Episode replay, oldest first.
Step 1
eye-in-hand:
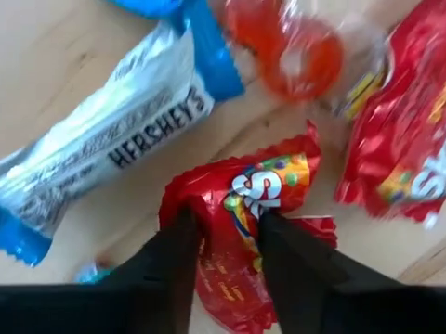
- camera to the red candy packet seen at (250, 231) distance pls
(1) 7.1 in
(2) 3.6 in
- (2)
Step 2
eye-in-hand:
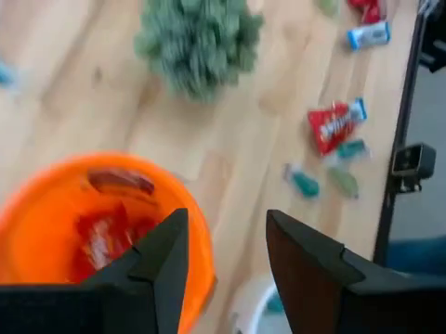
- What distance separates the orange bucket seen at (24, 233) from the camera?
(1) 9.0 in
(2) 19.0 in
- (1)
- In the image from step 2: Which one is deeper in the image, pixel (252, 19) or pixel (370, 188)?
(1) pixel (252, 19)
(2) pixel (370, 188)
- (2)
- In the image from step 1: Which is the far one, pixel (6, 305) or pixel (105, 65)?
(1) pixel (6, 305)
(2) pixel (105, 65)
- (2)
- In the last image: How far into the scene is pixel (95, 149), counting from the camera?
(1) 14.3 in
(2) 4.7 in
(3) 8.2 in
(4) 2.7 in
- (1)
